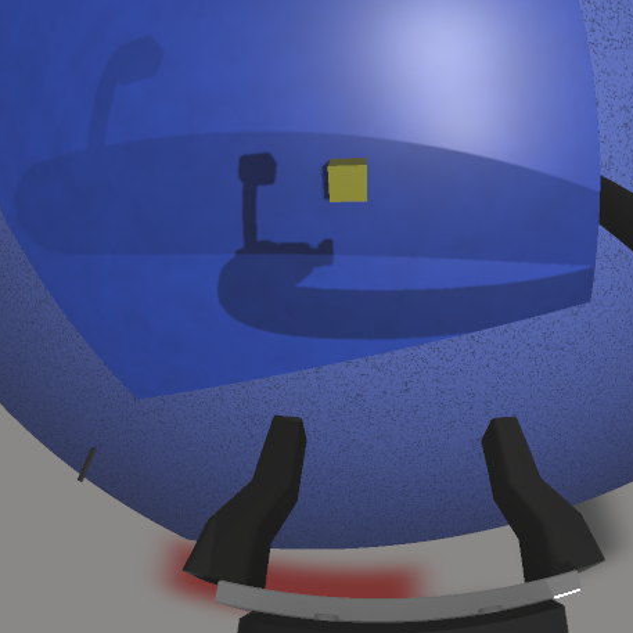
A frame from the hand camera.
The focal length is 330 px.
how far do I still have to push forward to be even with the cube at column 348, row 179
Round it.
11 inches along the approach axis.
how much left or right till im lined up with the spot at pixel column 200, row 38
Round it.
Approximately 8 inches left.
How far from the tips of my gripper is the spot at pixel column 226, row 220? Round it.
I'd put it at 15 inches.
How far laterally do the gripper fingers have to travel to be aligned with the spot at pixel column 438, row 68? Round it.
Maybe 2 inches right.
The spot at pixel column 438, row 68: still ahead of the fingertips after they advance 22 inches in the direction they face? True or false?
False
By how much should the gripper move forward to bring its tips level with the spot at pixel column 200, row 38? Round it.
12 inches in the pointing direction.
